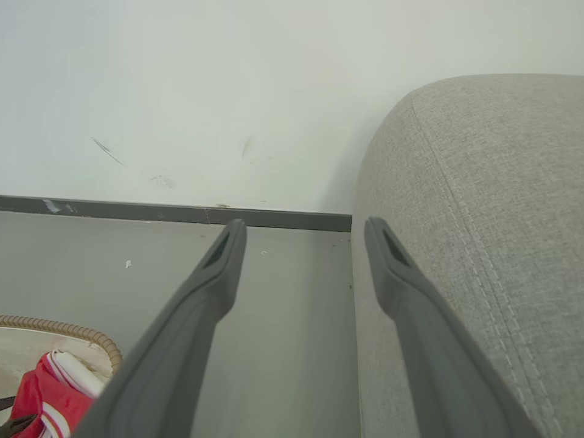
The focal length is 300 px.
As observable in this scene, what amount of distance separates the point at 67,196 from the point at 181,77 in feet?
1.26

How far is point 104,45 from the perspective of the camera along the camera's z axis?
39.4cm

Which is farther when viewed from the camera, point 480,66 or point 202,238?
point 202,238

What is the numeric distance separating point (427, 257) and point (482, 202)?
0.04 meters

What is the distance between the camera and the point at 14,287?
0.48 m

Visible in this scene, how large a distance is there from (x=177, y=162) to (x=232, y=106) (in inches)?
5.80

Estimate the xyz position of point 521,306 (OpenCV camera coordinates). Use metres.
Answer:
(0.100, 0.038, 0.126)

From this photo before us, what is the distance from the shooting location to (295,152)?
18.42 inches

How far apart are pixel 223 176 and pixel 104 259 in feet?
0.89

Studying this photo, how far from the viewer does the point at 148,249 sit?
56.2 centimetres

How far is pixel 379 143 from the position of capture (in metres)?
0.32

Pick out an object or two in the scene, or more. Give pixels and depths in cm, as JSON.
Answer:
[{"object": "dark baseboard", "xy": [143, 212], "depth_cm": 59.8}]

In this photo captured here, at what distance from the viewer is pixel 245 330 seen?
44.3cm

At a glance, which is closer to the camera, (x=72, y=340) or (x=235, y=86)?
(x=72, y=340)

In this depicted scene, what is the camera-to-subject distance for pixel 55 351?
0.30 metres

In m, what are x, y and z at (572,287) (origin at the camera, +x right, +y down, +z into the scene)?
(0.119, 0.029, 0.121)

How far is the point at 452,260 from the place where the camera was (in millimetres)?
163

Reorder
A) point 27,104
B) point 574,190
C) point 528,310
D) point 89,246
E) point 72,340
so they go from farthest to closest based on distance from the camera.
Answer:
point 89,246 → point 27,104 → point 72,340 → point 574,190 → point 528,310
